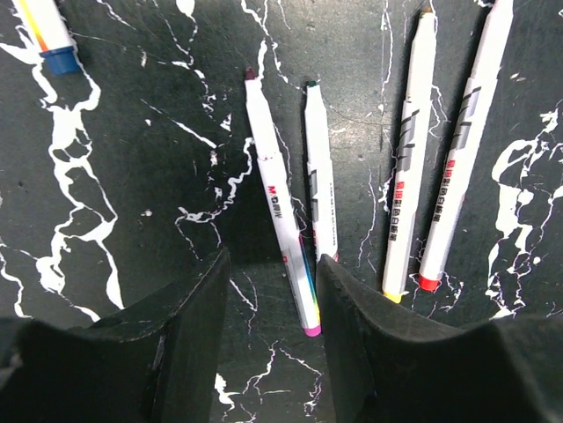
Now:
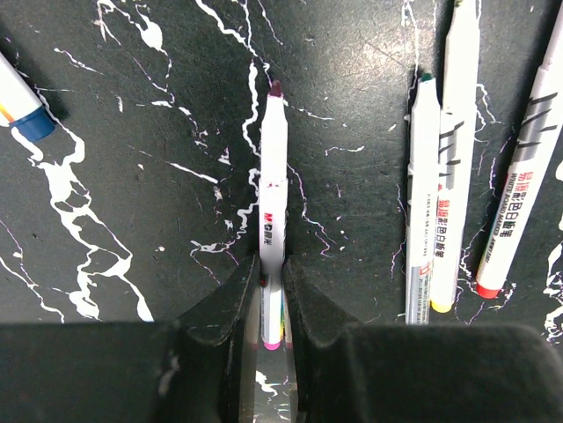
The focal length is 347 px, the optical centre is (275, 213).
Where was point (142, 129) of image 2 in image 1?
[158, 85]
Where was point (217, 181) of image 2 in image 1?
[215, 146]
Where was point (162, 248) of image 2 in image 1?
[149, 213]
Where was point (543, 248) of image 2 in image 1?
[484, 247]
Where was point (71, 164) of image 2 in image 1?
[82, 111]
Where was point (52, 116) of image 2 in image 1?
[77, 61]
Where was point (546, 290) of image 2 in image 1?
[488, 291]
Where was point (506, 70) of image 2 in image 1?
[454, 78]
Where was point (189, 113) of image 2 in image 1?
[203, 76]
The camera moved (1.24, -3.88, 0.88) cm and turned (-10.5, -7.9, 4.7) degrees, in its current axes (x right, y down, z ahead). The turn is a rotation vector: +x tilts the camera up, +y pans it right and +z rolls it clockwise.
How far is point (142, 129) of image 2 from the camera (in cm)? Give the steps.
In image 1: (158, 85)
Lens distortion: small
Corrected for the turn = (158, 85) rotated by (10.5, 7.9, -4.7) degrees = (189, 23)
Disparity in y = 23 - 129 = -106 px
Pixels from centre = 23 - 213 = -190 px
Depth = (focal length * move down - pixels from centre * move ahead) / disparity = (347 * (-3.88) - (-190) * 0.88) / (-106) = (-1346.36 - (-167.2)) / (-106) = -1179.16 / (-106) = 11.1 cm
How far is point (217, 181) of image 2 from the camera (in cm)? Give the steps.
In image 1: (215, 146)
Lens distortion: small
Corrected for the turn = (215, 146) rotated by (10.5, 7.9, -4.7) degrees = (254, 82)
Disparity in y = 82 - 181 = -99 px
Pixels from centre = 82 - 213 = -131 px
Depth = (focal length * move down - pixels from centre * move ahead) / disparity = (347 * (-3.88) - (-131) * 0.88) / (-99) = (-1346.36 - (-115.28)) / (-99) = -1231.08 / (-99) = 12.4 cm
